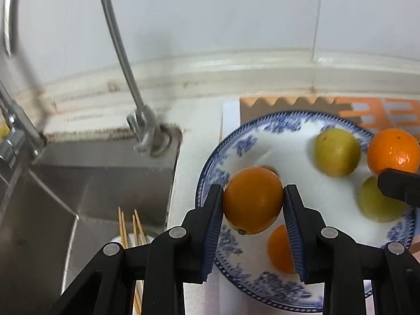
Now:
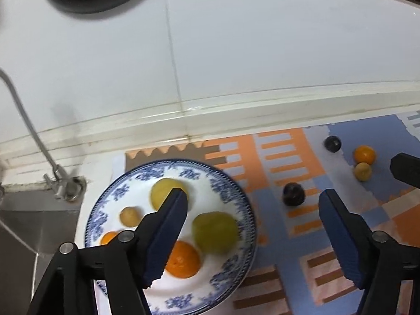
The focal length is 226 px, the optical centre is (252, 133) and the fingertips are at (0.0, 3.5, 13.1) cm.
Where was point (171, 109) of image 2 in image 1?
[299, 56]
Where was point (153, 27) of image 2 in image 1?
out of view
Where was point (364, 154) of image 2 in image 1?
out of view
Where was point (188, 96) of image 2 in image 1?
[321, 46]
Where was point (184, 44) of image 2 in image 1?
out of view
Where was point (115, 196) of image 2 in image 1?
[237, 150]
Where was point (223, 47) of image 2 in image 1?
[369, 2]
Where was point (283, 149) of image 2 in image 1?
[408, 118]
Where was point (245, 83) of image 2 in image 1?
[379, 44]
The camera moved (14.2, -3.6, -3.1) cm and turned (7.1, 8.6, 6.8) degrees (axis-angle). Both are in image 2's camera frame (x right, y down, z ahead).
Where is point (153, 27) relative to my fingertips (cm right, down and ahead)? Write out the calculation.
Same point in image 1: out of view, so can't triangulate
Estimated depth ≈ 26.1 cm
Right of the camera ≈ -13.4 cm
Down from the camera ≈ -14.4 cm
From the fingertips = (right, down, depth) - fingertips = (-13.4, -14.4, 26.1) - (0.0, 3.5, 13.1) = (-13.4, -17.9, 13.0) cm
Between the fingers? no
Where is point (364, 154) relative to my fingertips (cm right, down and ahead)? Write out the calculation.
Same point in image 1: out of view, so can't triangulate
Estimated depth ≈ 31.2 cm
Right of the camera ≈ 16.8 cm
Down from the camera ≈ 3.2 cm
From the fingertips = (right, down, depth) - fingertips = (16.8, 3.2, 31.2) - (0.0, 3.5, 13.1) = (16.8, -0.3, 18.1) cm
Between the fingers? no
